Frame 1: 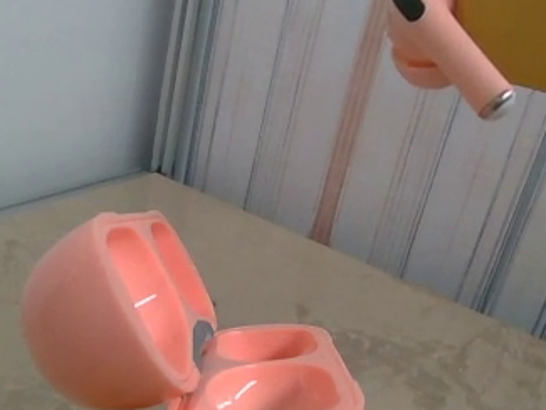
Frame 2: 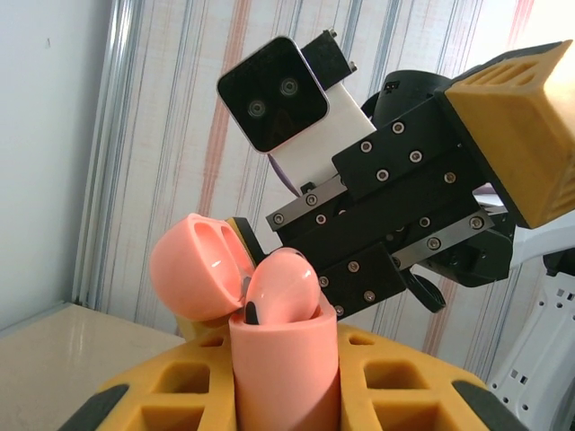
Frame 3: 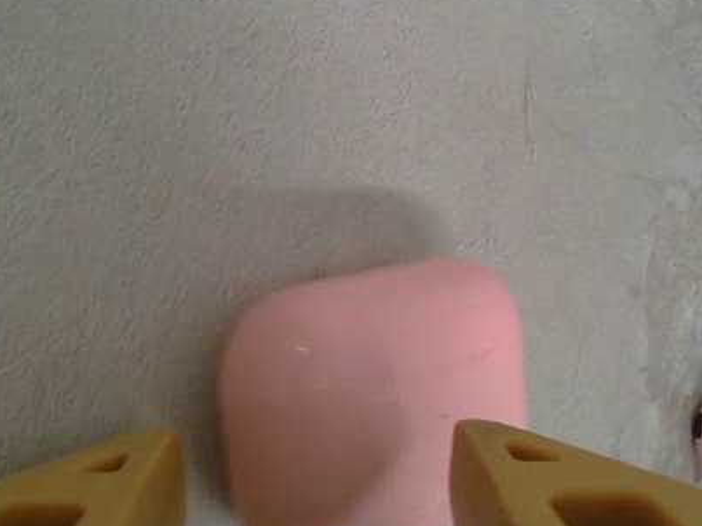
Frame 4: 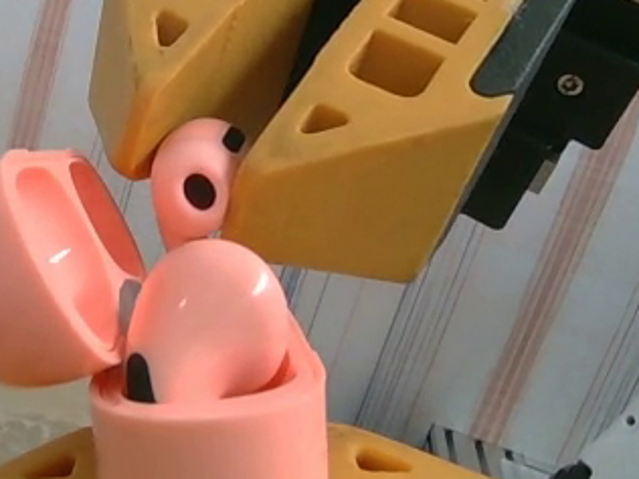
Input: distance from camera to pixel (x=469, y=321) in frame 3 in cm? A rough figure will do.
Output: Its depth is about 11cm.
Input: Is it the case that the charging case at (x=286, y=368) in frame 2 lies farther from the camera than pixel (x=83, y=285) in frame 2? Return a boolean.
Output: False
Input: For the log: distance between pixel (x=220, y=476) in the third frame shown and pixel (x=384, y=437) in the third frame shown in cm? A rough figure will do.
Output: About 3cm, straight-line.
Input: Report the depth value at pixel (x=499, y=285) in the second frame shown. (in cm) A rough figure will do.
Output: It's about 68cm away.
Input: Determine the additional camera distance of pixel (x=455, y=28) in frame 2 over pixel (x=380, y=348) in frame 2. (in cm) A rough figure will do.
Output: Something like 58cm.
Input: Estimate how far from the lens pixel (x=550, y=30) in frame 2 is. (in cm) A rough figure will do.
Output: Its depth is about 63cm.
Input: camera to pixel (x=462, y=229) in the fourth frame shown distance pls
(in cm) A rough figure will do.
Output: Looks like 76cm.
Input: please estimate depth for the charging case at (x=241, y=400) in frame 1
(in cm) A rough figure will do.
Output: Close to 7cm.
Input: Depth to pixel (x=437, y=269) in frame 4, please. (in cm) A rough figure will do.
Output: Roughly 77cm.
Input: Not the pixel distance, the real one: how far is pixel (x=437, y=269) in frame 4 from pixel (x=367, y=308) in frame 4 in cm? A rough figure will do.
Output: Approximately 8cm.
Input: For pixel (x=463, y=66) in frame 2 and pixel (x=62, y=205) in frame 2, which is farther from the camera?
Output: Pixel (x=62, y=205) in frame 2, by depth.
